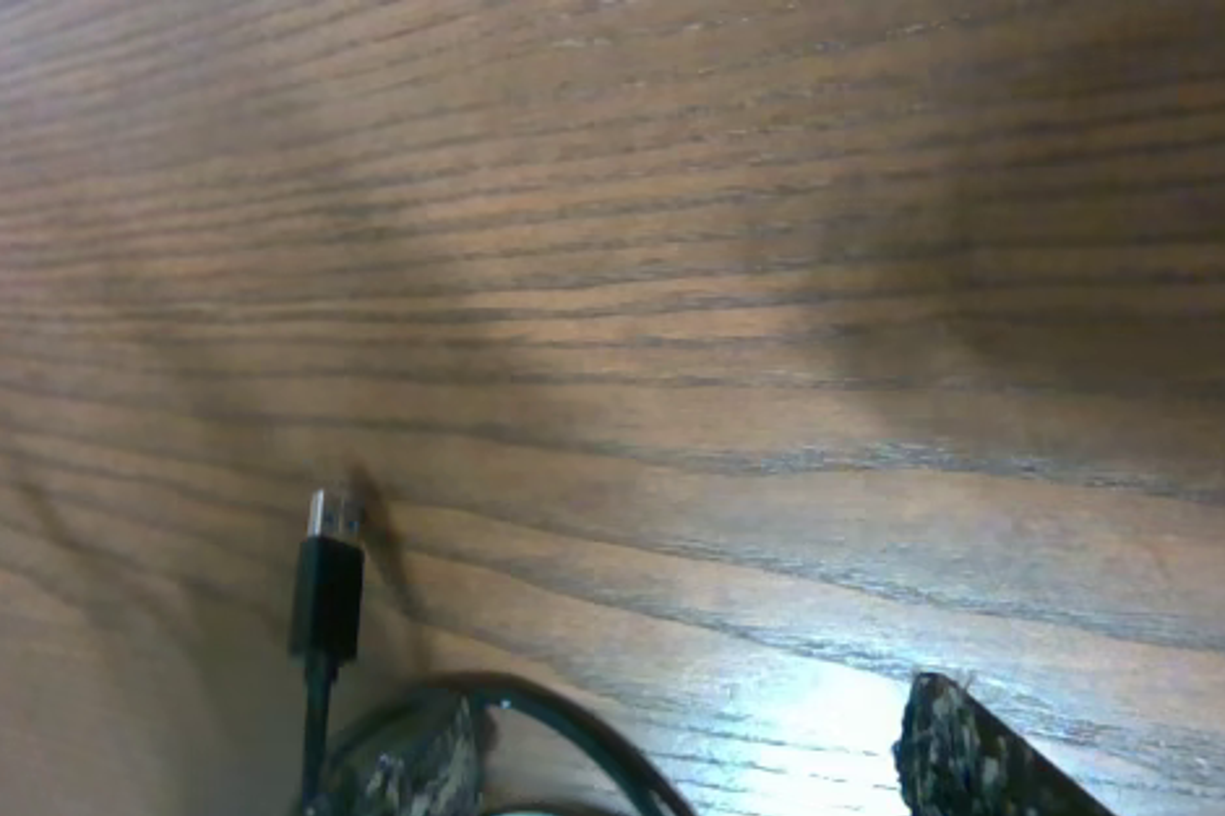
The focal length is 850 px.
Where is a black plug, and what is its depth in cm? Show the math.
Position in the image: (332, 556)
Edge pixels: (289, 646), (357, 652)
Apparent size = sqrt((357 - 289)**2 + (652 - 646)**2) = 68 px
Actual size ~ 1.5 cm
Depth = focal length * actual size / apparent size = 850 * 1.5 / 68 = 18.8 cm
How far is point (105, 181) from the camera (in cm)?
24.1
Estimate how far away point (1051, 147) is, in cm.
13.8
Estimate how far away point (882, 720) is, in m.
0.158
